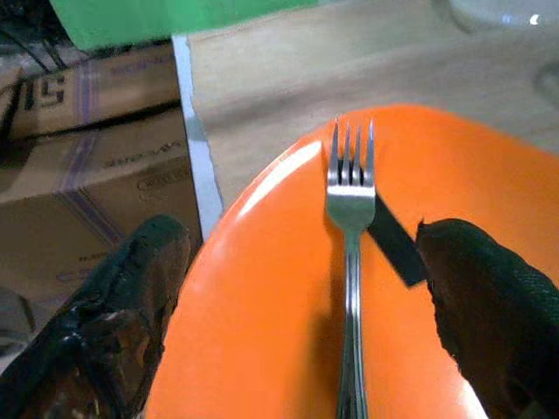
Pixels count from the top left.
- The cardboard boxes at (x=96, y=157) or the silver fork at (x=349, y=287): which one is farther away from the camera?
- The cardboard boxes
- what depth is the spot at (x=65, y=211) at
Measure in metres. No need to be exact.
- Approximately 0.50 metres
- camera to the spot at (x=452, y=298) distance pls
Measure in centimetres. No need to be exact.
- Approximately 8 centimetres
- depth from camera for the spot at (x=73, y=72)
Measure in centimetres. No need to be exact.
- Approximately 62 centimetres
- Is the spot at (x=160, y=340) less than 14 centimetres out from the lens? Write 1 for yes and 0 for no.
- 1
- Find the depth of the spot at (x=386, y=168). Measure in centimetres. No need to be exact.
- Approximately 19 centimetres
